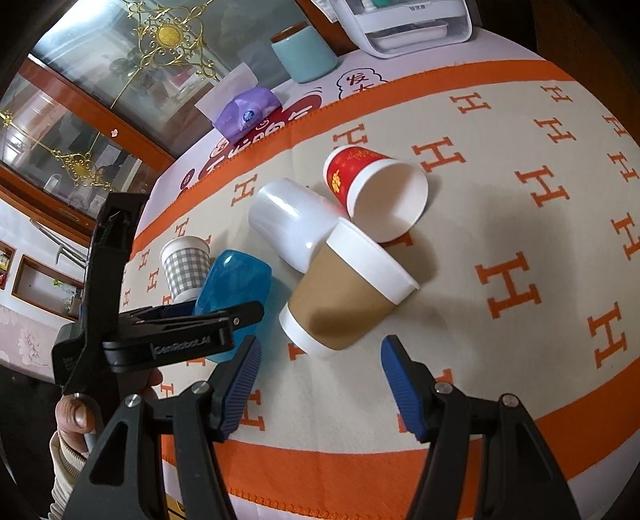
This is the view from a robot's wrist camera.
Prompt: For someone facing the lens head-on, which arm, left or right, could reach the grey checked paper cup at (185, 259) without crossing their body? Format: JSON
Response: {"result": "right"}

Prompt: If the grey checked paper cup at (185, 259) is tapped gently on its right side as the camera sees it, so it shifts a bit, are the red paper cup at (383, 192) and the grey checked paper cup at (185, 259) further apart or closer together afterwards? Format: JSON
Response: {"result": "further apart"}

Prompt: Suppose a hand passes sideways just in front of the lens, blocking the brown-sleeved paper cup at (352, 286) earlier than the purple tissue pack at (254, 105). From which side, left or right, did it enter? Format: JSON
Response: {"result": "right"}

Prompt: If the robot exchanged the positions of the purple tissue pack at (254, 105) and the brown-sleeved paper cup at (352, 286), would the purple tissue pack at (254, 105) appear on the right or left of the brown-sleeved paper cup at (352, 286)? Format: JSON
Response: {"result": "right"}

